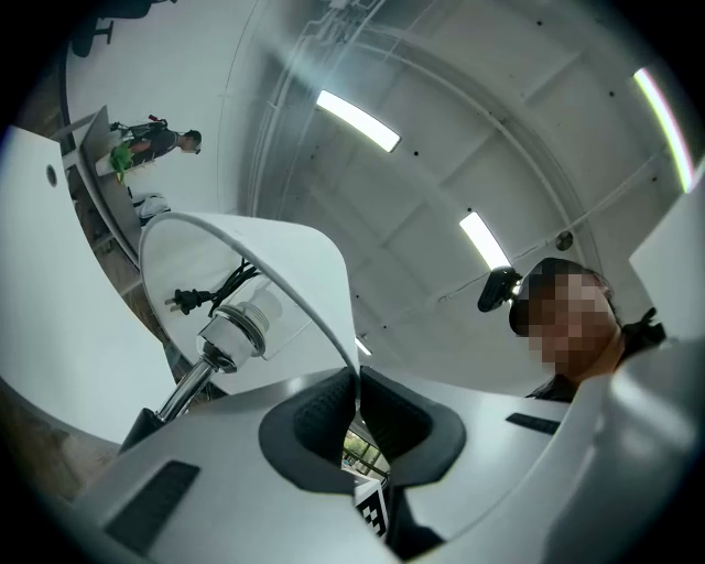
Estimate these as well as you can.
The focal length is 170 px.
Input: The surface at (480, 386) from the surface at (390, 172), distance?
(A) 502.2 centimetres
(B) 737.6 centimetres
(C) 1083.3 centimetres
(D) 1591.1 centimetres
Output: A
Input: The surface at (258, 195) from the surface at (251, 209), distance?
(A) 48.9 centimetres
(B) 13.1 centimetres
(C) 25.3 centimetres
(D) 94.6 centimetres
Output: A
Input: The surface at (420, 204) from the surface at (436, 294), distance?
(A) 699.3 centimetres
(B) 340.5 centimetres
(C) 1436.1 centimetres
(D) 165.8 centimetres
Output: D
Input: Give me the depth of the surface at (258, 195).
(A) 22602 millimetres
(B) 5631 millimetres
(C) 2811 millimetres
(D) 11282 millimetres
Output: C
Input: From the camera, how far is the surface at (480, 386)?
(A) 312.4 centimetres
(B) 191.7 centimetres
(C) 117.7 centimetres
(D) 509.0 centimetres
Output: A
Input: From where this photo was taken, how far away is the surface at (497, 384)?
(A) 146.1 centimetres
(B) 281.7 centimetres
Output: B
